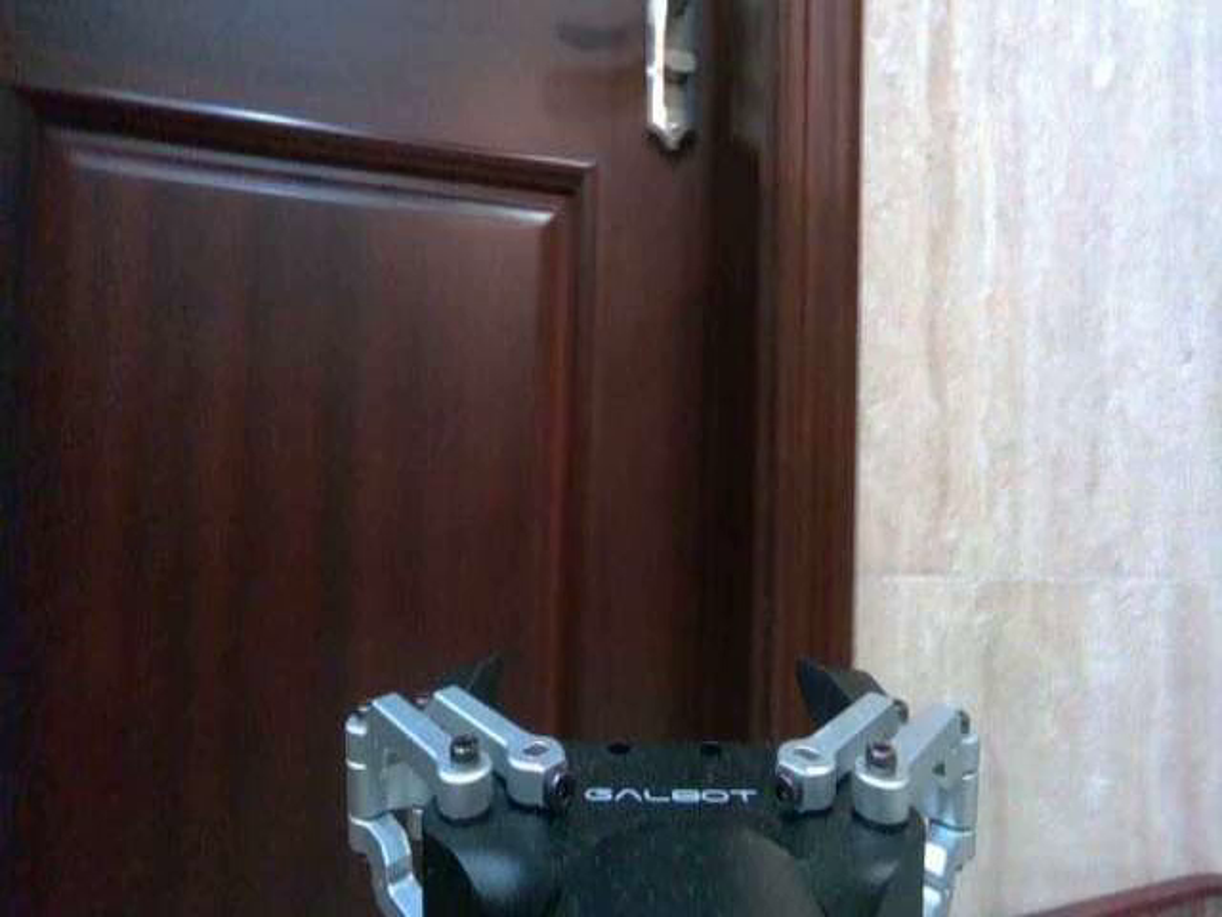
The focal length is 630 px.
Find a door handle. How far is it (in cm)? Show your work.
Position in the image: (659, 62)
Opposite edges: (646, 76), (694, 76)
Size in pixels = 694 − 646 = 48 px
True size ≈ 4.3 cm
Depth = focal length × true size ÷ size in pixels = 630 × 4.3 ÷ 48 = 56.4 cm
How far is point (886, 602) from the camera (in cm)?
49.9
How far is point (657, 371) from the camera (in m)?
0.564
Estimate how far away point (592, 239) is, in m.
0.557
